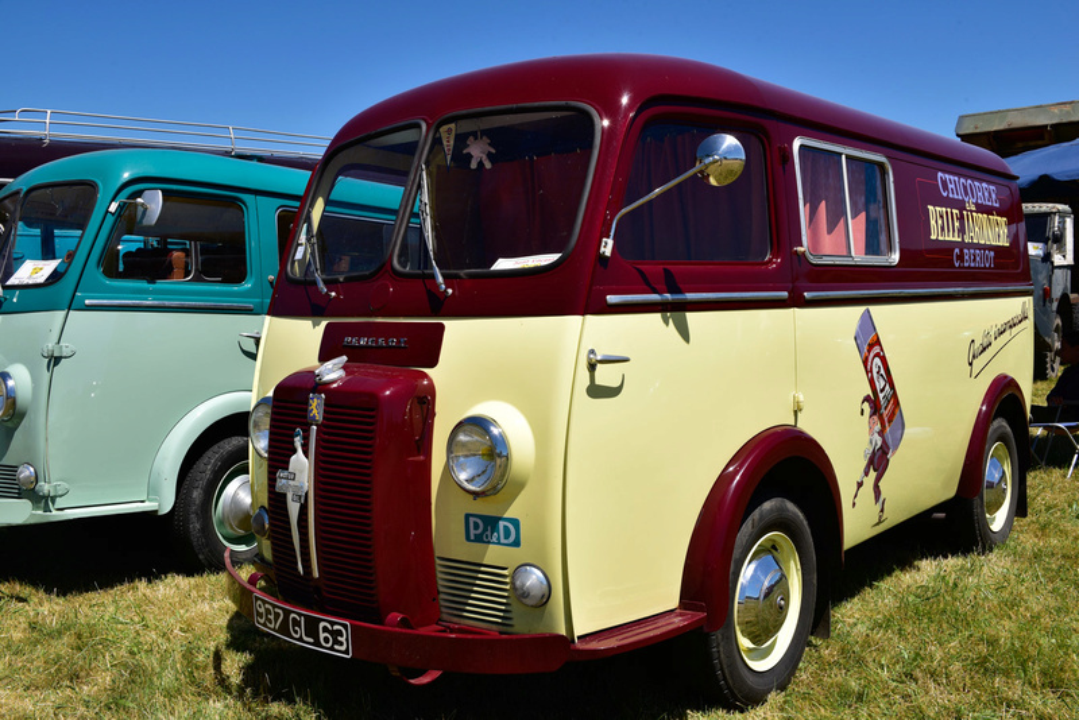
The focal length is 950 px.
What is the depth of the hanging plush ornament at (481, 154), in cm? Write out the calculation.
Edge pixels: (474, 136), (474, 169)
Real span ≈ 12.5 cm
Apparent span = 169 - 136 = 33 px
Depth = focal length × real span / apparent span = 950 × 12.5 / 33 = 359.8 cm
